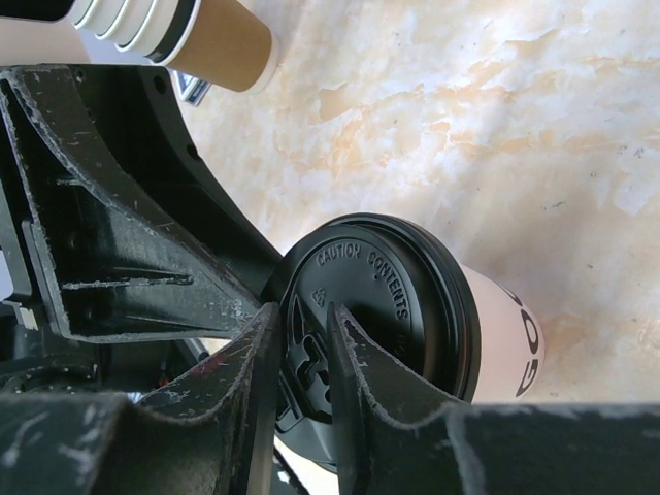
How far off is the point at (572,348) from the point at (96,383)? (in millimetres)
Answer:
357
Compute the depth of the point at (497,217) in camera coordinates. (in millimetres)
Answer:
241
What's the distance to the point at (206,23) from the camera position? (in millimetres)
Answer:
358
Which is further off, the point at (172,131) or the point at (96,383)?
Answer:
point at (96,383)
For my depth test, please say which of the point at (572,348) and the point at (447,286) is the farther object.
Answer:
point at (572,348)
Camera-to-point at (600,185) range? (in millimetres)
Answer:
209
